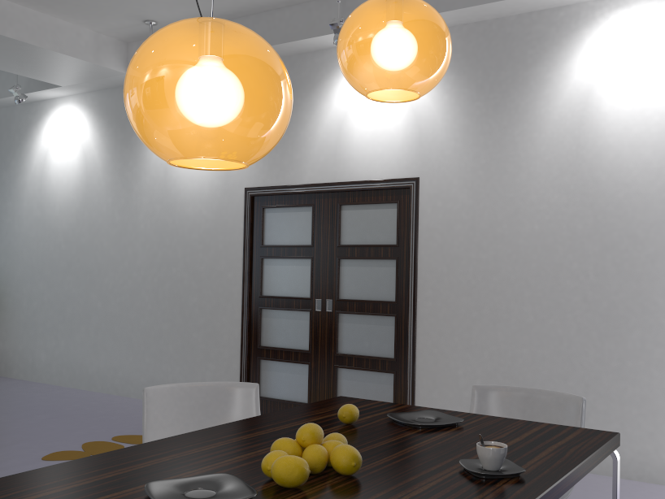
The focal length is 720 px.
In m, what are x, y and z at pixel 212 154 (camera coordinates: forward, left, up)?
(1.46, 0.24, 0.19)

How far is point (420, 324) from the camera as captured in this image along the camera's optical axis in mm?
5534

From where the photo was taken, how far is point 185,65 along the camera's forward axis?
1387 mm

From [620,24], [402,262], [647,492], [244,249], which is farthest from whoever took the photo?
[244,249]

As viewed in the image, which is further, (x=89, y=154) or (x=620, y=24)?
(x=89, y=154)

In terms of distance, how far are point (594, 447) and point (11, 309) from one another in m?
7.74

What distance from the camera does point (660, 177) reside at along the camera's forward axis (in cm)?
463

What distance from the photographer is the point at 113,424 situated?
6.01 metres

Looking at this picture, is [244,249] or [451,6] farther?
[244,249]

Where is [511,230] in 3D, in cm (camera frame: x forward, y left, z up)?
(516, -129, 14)

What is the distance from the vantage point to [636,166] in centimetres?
472

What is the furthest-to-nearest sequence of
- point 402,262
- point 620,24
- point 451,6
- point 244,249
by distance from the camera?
point 244,249, point 402,262, point 451,6, point 620,24

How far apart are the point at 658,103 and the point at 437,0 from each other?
67.0 inches

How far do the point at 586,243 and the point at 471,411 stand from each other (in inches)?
82.3

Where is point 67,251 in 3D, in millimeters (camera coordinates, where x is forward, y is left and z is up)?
(7943, 2914, -23)

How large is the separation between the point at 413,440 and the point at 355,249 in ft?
12.1

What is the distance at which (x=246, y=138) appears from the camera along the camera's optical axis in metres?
1.46

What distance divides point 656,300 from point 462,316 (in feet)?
4.43

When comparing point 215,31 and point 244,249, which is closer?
point 215,31

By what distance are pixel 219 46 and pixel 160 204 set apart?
5944 mm

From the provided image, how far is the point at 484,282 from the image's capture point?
5.27m

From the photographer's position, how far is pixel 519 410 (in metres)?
3.21

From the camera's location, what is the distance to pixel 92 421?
6124 mm
